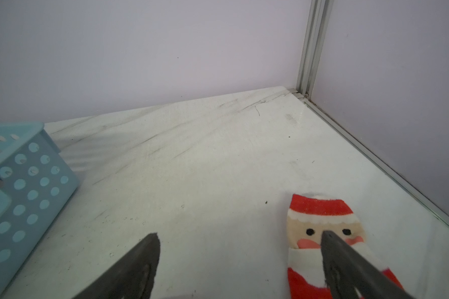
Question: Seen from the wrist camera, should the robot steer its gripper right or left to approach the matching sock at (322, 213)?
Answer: Right

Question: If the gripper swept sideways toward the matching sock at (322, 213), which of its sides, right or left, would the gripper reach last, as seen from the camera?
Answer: Right

